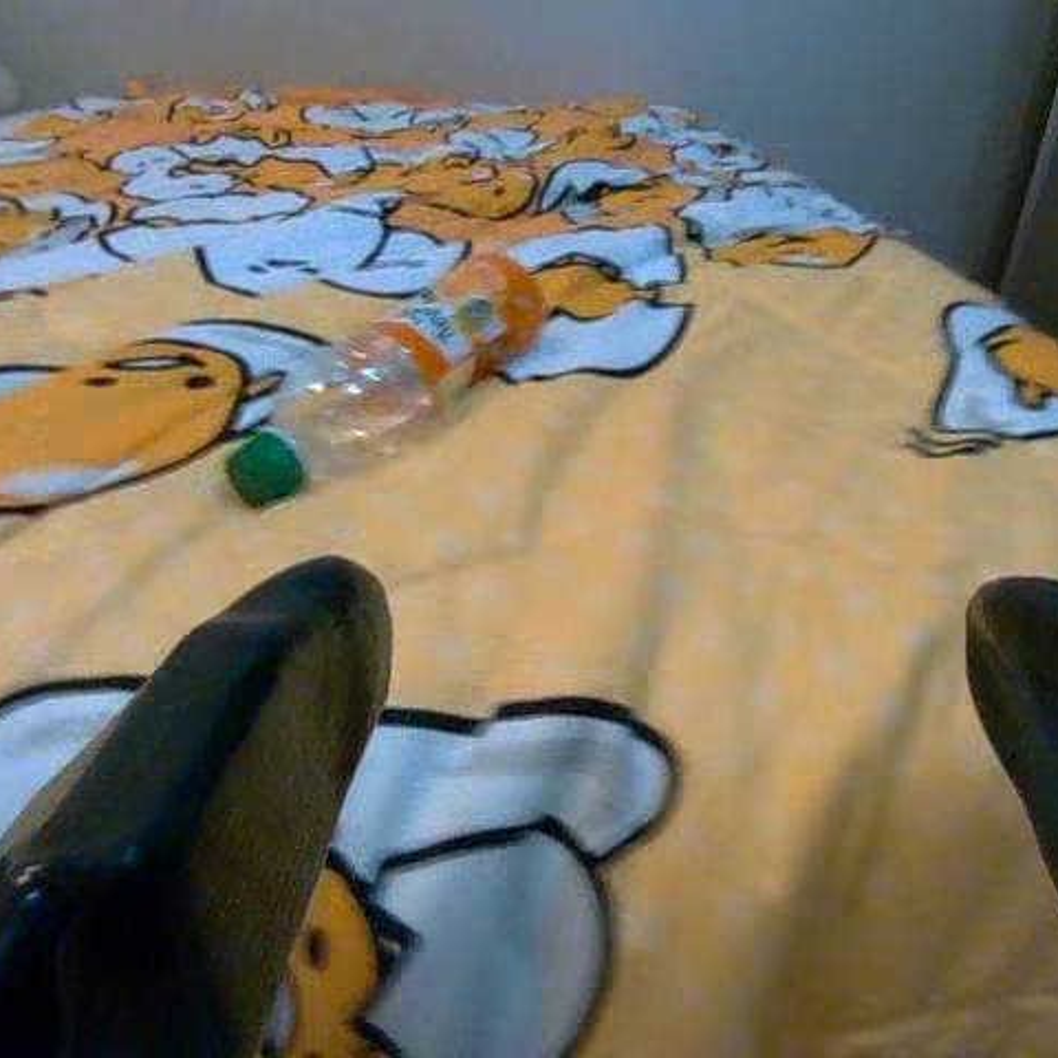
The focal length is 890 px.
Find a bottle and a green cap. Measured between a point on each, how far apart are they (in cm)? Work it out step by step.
Bottle: pixel (364, 391), depth ≈ 39.9 cm
Green cap: pixel (263, 468), depth ≈ 35.5 cm
Gap in the image plane ≈ 4.7 cm
Depth gap = 39.9 - 35.5 = 4.4 cm
Total distance = √(gap in the image plane² + depth gap²) = √(4.7² + 4.4²) = 6.4 cm
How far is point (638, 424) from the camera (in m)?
0.41
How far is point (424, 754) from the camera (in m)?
0.28
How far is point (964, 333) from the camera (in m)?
0.51
